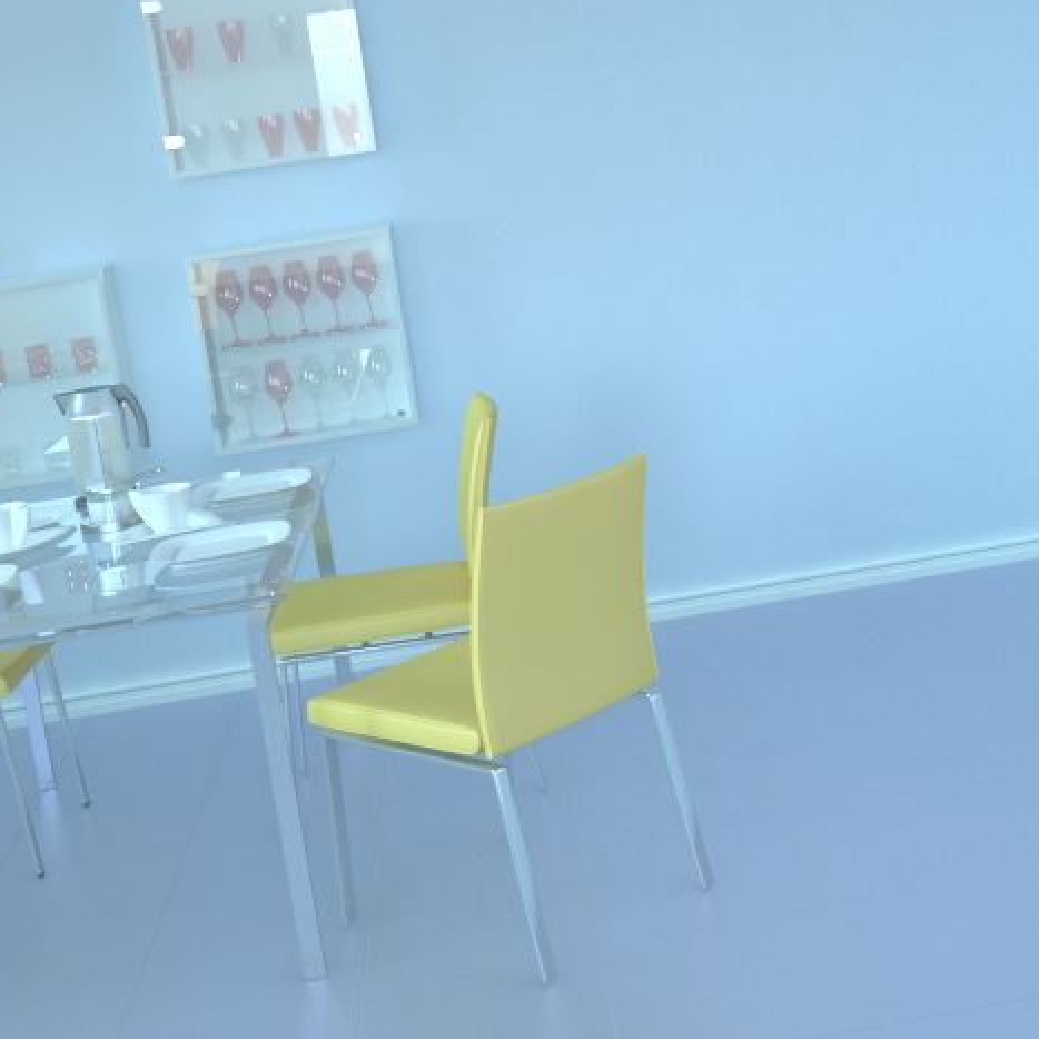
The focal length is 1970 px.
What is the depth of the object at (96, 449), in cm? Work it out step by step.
Opposite edges: (95, 386), (123, 497)
Physical size ≈ 22.7 cm
Apparent size = sqrt((123 - 95)^2 + (497 - 386)^2) = 114 px
Distance = focal length * physical size / apparent size = 1970 * 22.7 / 114 = 392.3 cm
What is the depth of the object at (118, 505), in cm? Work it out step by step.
Opposite edges: (74, 502), (160, 474)
Physical size ≈ 16.7 cm
Apparent size = sqrt((160 - 74)^2 + (502 - 474)^2) = 90 px
Distance = focal length * physical size / apparent size = 1970 * 16.7 / 90 = 365.5 cm
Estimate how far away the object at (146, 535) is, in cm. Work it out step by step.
Opposite edges: (106, 543), (216, 513)
Physical size ≈ 19.9 cm
Apparent size = sqrt((216 - 106)^2 + (543 - 513)^2) = 114 px
Distance = focal length * physical size / apparent size = 1970 * 19.9 / 114 = 343.9 cm
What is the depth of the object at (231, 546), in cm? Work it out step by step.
Opposite edges: (155, 557), (289, 524)
Physical size ≈ 22.7 cm
Apparent size = sqrt((289 - 155)^2 + (557 - 524)^2) = 138 px
Distance = focal length * physical size / apparent size = 1970 * 22.7 / 138 = 324.1 cm
